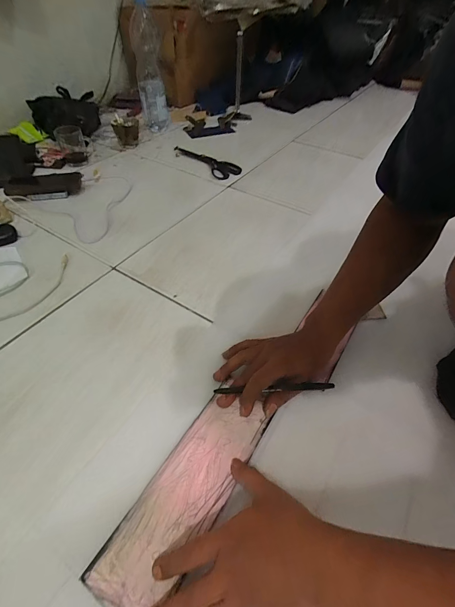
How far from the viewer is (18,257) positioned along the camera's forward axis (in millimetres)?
563

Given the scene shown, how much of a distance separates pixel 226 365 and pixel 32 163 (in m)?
0.802

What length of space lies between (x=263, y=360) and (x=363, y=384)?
146 mm

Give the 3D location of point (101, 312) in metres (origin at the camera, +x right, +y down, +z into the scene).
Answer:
(-0.210, 0.016, 0.490)

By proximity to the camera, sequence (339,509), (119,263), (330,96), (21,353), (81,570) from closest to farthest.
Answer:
1. (81,570)
2. (339,509)
3. (21,353)
4. (119,263)
5. (330,96)

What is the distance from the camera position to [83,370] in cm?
42.3

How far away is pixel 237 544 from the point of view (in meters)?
0.255

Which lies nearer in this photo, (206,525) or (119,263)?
(206,525)

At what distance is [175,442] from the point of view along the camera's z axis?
1.172ft

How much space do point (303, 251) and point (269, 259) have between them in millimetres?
72

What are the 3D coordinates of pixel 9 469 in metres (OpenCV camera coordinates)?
(-0.247, 0.188, 0.334)

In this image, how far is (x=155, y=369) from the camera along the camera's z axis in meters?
0.427

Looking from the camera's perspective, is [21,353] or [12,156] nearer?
[21,353]

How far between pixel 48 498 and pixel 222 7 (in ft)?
4.670

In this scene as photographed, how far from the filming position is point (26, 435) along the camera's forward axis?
0.360m

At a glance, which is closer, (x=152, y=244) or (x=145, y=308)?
(x=145, y=308)

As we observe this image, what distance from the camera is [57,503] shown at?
0.313 metres

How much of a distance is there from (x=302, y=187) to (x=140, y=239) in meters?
0.457

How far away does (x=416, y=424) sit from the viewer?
0.369 meters

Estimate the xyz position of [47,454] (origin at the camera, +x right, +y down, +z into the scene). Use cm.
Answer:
(-21.2, 17.7, 34.7)

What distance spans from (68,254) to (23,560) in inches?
18.82

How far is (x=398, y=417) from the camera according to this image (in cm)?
37.8

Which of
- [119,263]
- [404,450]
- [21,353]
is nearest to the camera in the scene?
[404,450]
